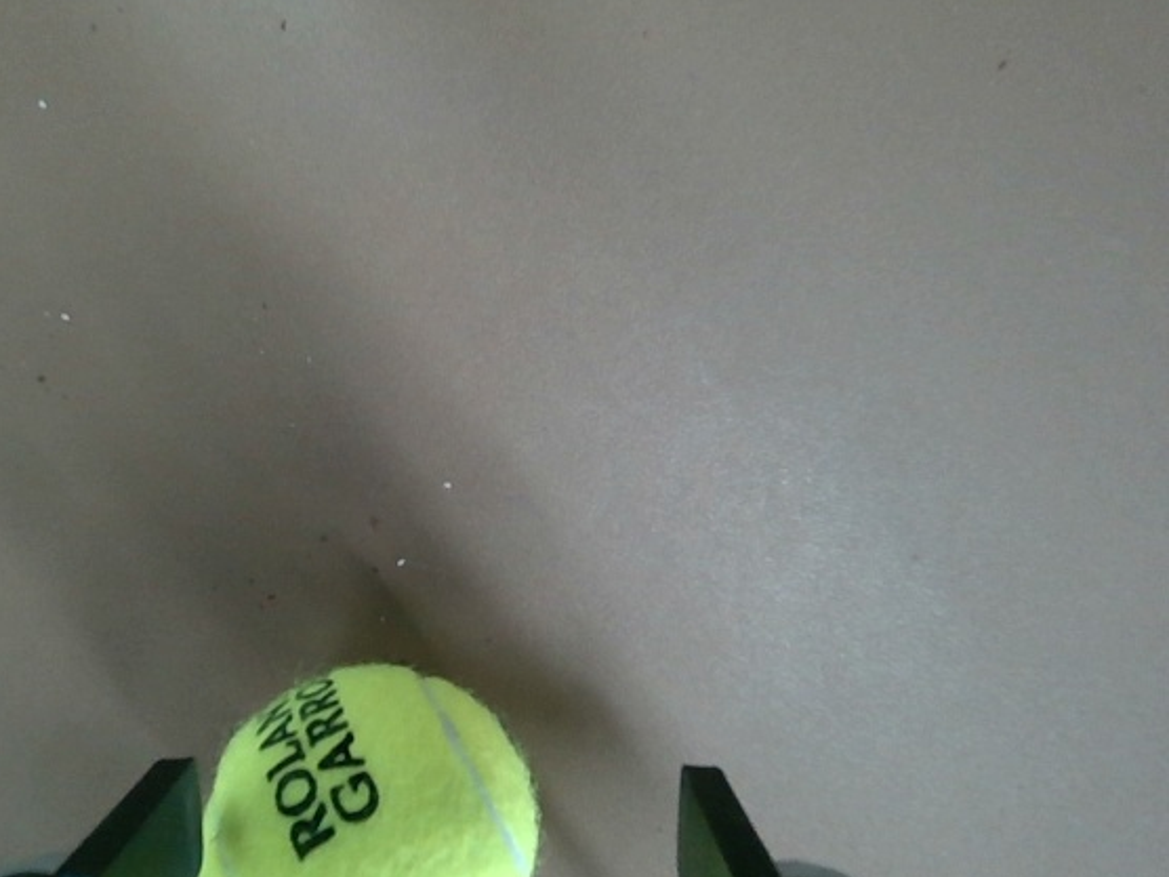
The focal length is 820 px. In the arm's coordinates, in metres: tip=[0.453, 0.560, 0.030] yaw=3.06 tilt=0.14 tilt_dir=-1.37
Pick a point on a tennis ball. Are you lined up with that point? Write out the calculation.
Tennis ball: pixel (373, 821)
Where the gripper would land: (447, 785)
Gap right in the picture ≈ -0.010 m
Gap up in the picture ≈ 0.002 m
Picture right, in the arm's axes = (cos(yaw), sin(yaw)) = (cos(3.06), sin(3.06)) = (-0.997, 0.082)
Picture up, in the arm's axes = (-sin(yaw), cos(yaw)) = (-0.082, -0.997)
Move = gap right * picture right + gap up * picture up = -0.010 * (-0.997, 0.082) + 0.002 * (-0.082, -0.997) = (0.010, -0.003) m
Goal = tip + move = (0.453, 0.560) + (0.010, -0.003) = (0.463, 0.557) m
Length of the move = sqrt(0.010^2 + (-0.003)^2) = 0.010 m
Lined up (within 0.02 m)? 0.010 < 0.02, so yes
